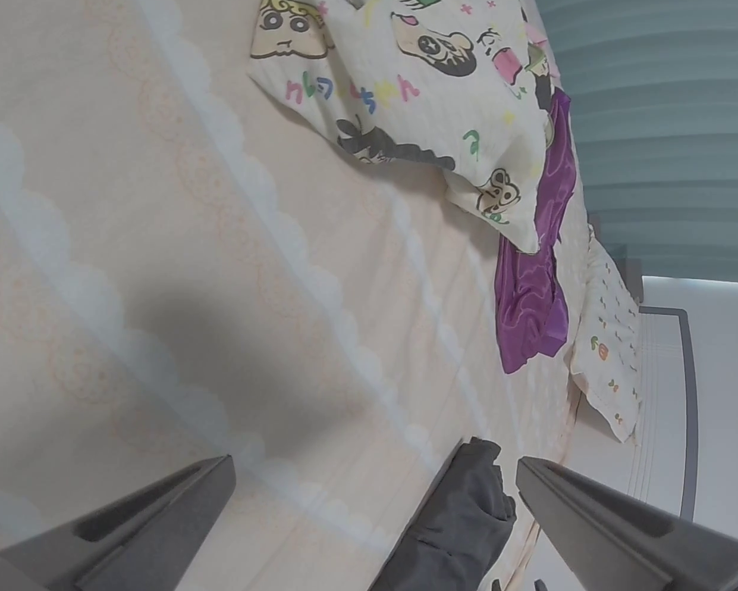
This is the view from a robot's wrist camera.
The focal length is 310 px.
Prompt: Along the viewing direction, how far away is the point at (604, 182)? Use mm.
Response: 1202 millimeters.

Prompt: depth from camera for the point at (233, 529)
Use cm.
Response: 11.2 centimeters.

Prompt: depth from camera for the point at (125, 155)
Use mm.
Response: 85 millimeters.

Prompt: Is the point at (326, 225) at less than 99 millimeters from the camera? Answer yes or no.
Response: No.

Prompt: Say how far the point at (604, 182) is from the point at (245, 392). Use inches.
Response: 66.7 inches.

